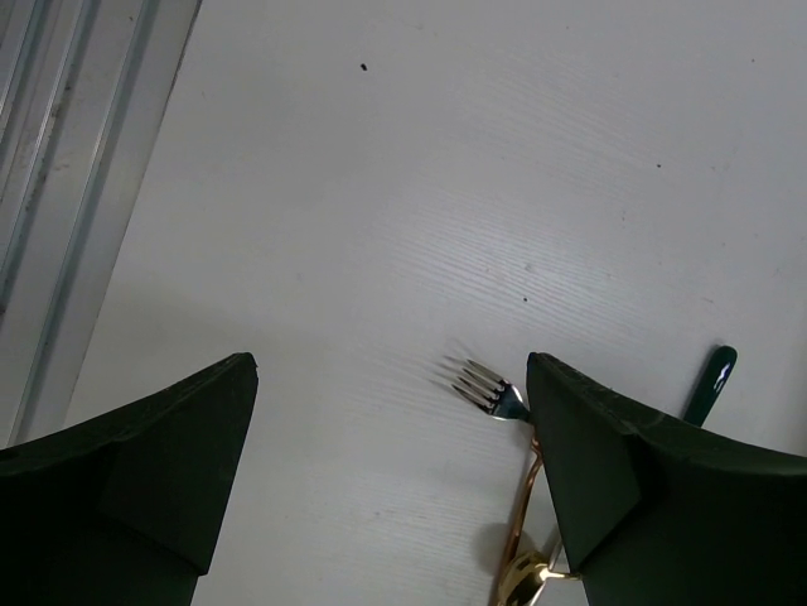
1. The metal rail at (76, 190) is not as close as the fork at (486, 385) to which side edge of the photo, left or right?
right
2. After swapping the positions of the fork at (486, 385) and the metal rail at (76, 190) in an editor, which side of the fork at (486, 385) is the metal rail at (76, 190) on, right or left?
right
